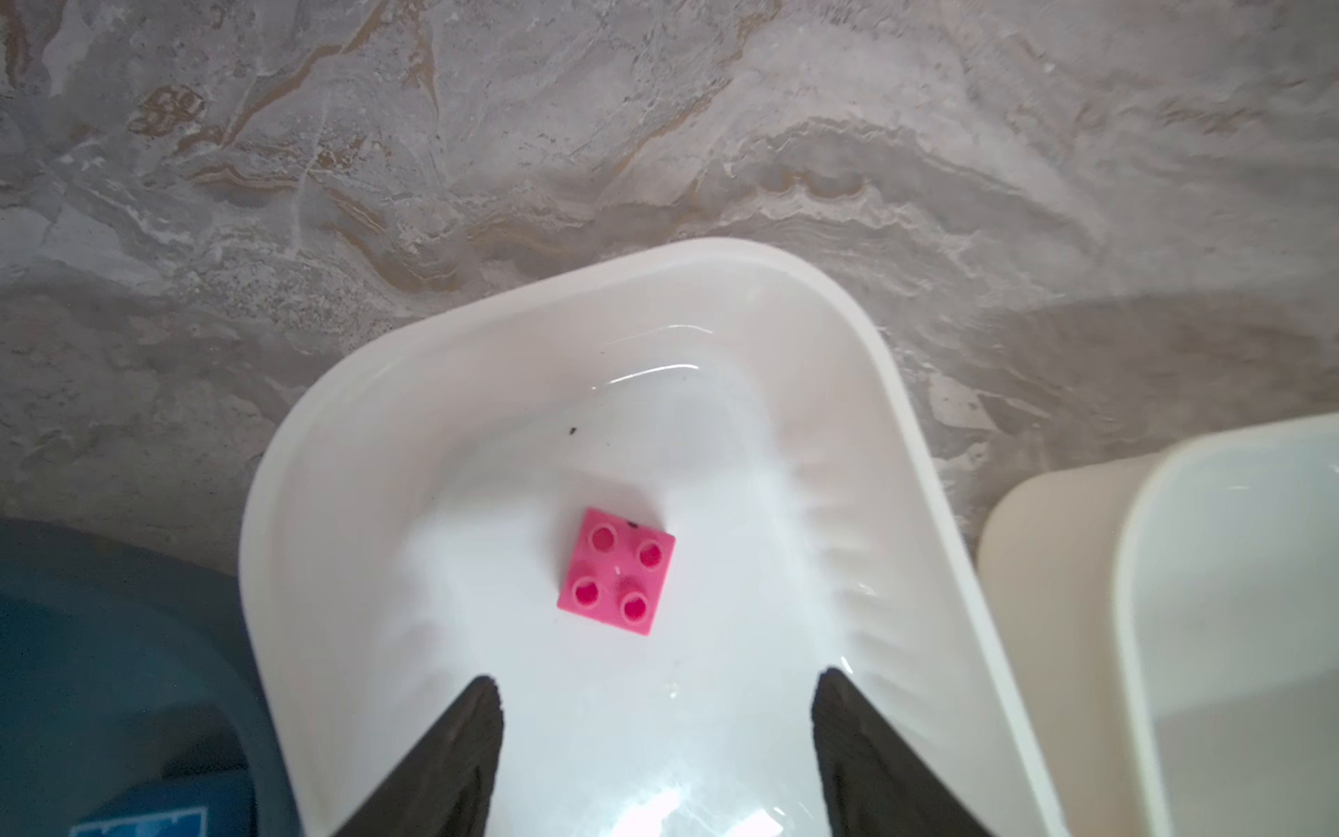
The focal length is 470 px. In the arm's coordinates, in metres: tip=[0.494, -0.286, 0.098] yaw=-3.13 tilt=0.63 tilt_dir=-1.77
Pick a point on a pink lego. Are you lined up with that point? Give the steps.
Pink lego: at (616, 572)
Where the gripper would land if lowered vertically: (623, 630)
Gap right in the image ≈ -0.002 m
Gap up in the image ≈ 0.017 m
Image right, in the arm's axes = (cos(yaw), sin(yaw)) = (cos(-3.13), sin(-3.13)) = (-1.000, -0.012)
Image up, in the arm's axes = (-sin(yaw), cos(yaw)) = (0.012, -1.000)
Move = gap right × image right + gap up × image up = -0.002 × (-1.000, -0.012) + 0.017 × (0.012, -1.000) = (0.002, -0.017) m
New position = tip + move = (0.494, -0.286) + (0.002, -0.017) = (0.496, -0.303) m
Distance to move = √(0.002² + (-0.017)²) = 0.017 m
Lined up (within 0.02 m)? 0.017 < 0.02, so yes
